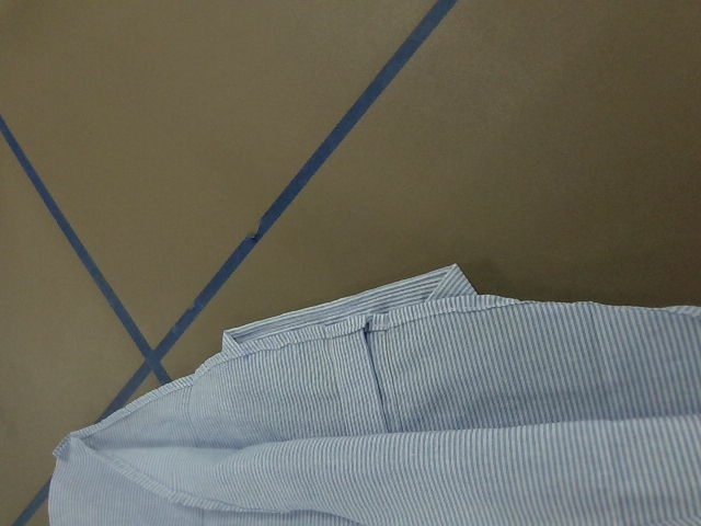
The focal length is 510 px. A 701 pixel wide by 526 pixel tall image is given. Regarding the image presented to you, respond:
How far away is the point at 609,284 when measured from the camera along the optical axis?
9.72 inches

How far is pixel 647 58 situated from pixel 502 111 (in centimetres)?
7.1

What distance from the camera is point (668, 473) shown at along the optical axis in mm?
207

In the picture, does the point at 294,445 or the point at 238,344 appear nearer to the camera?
the point at 294,445

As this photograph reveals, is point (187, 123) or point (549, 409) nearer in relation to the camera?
point (549, 409)

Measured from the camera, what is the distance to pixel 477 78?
281 mm

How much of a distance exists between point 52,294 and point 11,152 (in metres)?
0.15

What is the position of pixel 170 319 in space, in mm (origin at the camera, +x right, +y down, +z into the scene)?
(-132, 42, 369)

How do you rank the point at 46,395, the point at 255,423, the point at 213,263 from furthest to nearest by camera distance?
1. the point at 46,395
2. the point at 213,263
3. the point at 255,423

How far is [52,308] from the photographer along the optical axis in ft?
1.41

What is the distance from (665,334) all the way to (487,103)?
0.15 meters

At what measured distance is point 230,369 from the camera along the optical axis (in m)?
0.33

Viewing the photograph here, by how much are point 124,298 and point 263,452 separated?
6.96 inches

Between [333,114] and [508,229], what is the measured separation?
130mm

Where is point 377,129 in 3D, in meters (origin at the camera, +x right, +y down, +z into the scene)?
(0.015, -0.079, 0.303)

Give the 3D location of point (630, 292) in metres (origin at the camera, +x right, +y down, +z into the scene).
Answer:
(0.134, 0.015, 0.243)

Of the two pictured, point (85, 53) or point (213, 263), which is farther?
point (85, 53)

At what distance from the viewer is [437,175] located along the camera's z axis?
287mm

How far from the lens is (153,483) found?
0.34 metres

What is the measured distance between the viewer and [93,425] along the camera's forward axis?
38.5 cm

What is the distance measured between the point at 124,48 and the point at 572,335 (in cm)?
39.5

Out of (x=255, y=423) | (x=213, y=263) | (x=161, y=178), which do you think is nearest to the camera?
(x=255, y=423)

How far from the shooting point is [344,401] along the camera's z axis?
0.964ft
